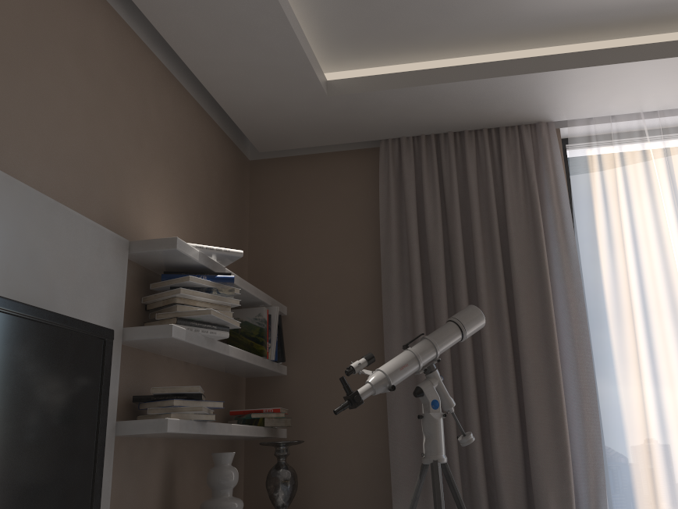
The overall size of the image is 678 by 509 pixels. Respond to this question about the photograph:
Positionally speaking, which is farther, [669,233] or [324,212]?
[324,212]

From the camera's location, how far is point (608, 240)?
137 inches

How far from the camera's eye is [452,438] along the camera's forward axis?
10.8 feet

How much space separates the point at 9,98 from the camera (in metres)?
2.16

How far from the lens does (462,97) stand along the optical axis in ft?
11.3

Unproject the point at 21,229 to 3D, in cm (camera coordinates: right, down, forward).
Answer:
(-91, -7, 209)

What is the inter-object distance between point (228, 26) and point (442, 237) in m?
1.52

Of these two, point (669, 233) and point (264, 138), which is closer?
point (669, 233)

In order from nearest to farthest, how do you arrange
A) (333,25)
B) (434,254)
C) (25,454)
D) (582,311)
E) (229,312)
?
(25,454) → (229,312) → (333,25) → (582,311) → (434,254)

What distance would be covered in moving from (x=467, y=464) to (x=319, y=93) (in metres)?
1.95

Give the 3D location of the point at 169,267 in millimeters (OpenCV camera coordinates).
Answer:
(-675, 51, 2859)

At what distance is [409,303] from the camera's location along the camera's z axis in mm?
3638

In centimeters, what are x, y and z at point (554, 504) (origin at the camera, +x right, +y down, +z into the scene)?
(97, 113, 304)

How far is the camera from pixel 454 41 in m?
3.28

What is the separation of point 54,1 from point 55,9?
1.1 inches

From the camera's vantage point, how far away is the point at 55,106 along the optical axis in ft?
7.77

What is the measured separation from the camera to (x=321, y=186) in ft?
13.2

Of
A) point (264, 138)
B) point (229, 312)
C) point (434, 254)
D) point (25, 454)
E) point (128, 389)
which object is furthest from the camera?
point (264, 138)

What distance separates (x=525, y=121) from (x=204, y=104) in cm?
171

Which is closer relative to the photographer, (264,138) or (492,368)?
(492,368)

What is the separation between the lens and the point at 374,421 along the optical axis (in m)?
3.59

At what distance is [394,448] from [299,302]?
964 millimetres

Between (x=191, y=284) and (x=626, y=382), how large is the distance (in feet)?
6.92
